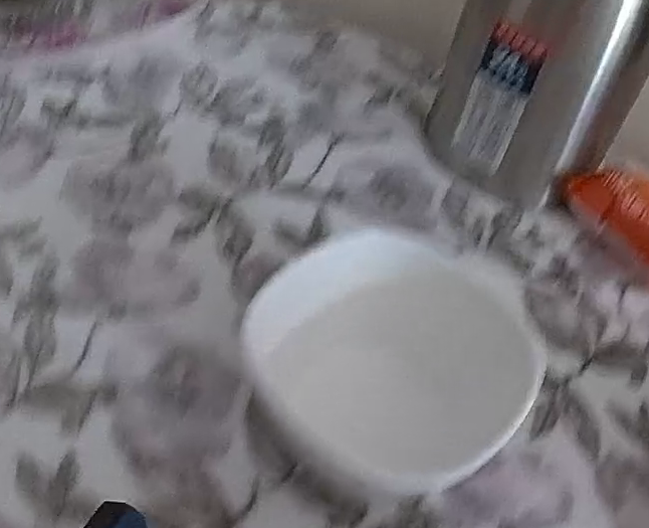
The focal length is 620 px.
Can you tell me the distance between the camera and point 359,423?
10.85 inches

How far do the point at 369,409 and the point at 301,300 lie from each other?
0.204ft

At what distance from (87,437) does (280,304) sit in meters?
0.106

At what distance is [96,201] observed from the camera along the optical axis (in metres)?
0.349

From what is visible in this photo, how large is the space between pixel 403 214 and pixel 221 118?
14.6 centimetres

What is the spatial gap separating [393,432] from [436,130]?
22.4 cm

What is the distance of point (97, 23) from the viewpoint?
0.463m

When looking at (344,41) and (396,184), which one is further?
(344,41)

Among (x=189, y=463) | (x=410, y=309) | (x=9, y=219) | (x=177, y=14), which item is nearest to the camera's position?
(x=189, y=463)

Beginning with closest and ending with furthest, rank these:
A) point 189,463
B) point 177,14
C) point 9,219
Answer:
1. point 189,463
2. point 9,219
3. point 177,14

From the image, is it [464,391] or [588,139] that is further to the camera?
[588,139]

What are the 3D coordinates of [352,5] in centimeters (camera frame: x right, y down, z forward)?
(2.1, -24.2, 54.3)

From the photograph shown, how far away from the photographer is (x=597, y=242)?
38.7 cm

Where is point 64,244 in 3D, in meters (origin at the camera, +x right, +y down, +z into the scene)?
(-0.145, -0.013, 0.323)

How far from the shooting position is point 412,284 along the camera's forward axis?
28.1cm

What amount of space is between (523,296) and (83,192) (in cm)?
26.8

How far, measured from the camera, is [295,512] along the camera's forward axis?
24.5 centimetres

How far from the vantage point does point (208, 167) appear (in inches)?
15.00

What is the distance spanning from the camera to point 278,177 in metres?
0.383

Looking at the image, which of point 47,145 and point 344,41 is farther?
point 344,41

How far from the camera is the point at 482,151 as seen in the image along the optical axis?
0.385 meters

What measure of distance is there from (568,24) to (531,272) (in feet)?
0.494

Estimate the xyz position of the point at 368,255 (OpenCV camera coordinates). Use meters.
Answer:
(0.019, -0.004, 0.276)
